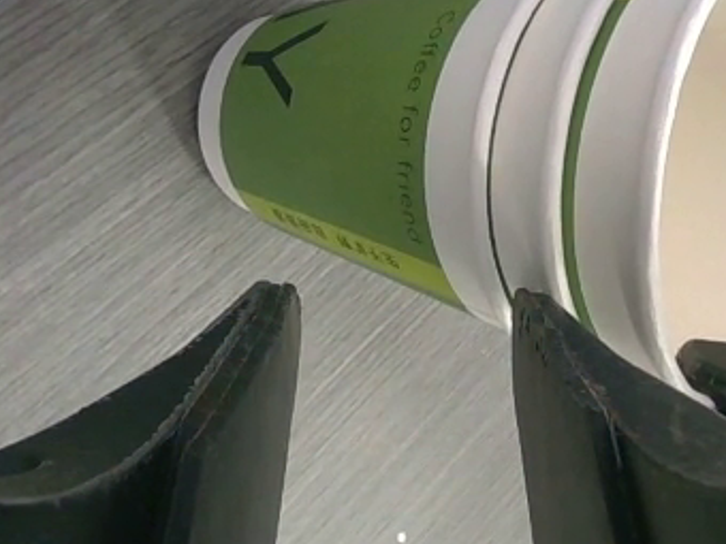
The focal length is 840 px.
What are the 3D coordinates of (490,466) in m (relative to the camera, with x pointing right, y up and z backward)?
(0.057, -0.085, -0.376)

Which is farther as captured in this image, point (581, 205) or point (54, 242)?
point (54, 242)

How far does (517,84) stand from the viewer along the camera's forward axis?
0.456 ft

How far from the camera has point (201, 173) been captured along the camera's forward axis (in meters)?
0.243

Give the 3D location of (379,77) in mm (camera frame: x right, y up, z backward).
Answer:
(3, 40, -168)

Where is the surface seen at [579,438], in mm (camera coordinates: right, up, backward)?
(23, -17, -88)

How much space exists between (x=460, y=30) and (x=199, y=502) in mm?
103

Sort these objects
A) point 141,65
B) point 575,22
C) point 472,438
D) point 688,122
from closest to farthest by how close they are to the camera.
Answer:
point 575,22
point 688,122
point 141,65
point 472,438

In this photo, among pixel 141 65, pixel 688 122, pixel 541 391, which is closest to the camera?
pixel 541 391

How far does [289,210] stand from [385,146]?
4.9cm

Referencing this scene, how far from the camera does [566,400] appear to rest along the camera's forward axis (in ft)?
0.309

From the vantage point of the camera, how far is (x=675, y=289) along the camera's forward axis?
17.5cm

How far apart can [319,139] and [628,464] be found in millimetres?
126

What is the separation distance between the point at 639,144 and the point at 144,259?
6.22 inches

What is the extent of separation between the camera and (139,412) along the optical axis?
89mm

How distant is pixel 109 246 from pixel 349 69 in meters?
0.094

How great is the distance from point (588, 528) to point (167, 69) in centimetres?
17.9

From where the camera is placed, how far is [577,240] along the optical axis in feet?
0.436

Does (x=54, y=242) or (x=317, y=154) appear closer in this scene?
(x=317, y=154)

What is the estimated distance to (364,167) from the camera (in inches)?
6.76

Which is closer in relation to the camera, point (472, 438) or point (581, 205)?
point (581, 205)

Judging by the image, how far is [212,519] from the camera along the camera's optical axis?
8.9 cm

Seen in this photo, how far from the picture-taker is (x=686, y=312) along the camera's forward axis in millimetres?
173
